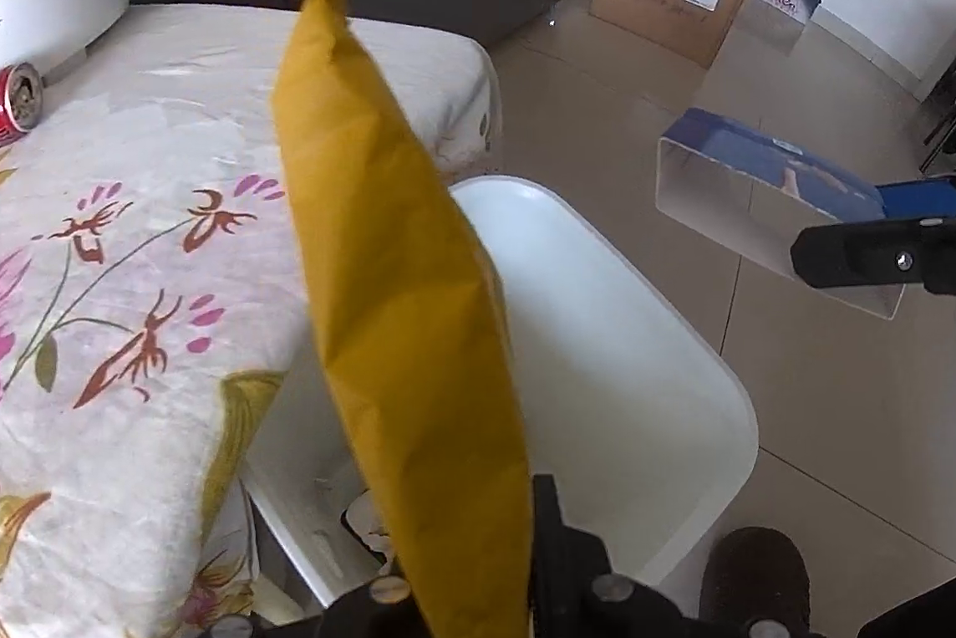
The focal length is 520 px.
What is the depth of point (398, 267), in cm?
6.3
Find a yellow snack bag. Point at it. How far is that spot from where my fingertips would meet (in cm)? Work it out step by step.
Where the fingertips would meet: pixel (502, 497), depth ≈ 13.1 cm
Yellow snack bag: pixel (409, 339), depth ≈ 6.4 cm
Ahead = object depth - fingertip depth = 6.4 - 13.1 = -6.7 cm
Right of the fingertips ≈ -1.1 cm
Down from the fingertips ≈ -3.8 cm
Distance = sqrt(ahead^2 + right^2 + down^2) = sqrt((-6.7)^2 + (-1.1)^2 + (-3.8)^2) = 7.8 cm
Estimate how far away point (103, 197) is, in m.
0.180
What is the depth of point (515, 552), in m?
0.071
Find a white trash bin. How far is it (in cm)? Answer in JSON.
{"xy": [652, 380], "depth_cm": 29.8}
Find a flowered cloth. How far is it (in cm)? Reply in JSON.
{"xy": [67, 339], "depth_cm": 14.4}
